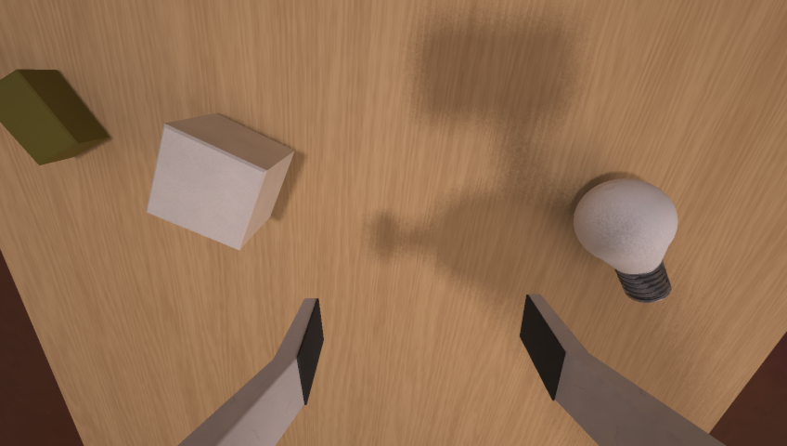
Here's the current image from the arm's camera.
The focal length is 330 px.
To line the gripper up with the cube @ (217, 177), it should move four inches to the left and two inches up.
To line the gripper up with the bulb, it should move five inches to the right and zero inches up.
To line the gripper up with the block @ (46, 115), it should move eight inches to the left and three inches up.
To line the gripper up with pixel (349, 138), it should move one inch to the left and two inches up.
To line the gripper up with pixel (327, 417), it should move three inches to the left and eight inches down.
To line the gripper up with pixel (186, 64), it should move five inches to the left and four inches up.
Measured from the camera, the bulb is seven inches away.
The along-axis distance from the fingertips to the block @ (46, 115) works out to three inches.
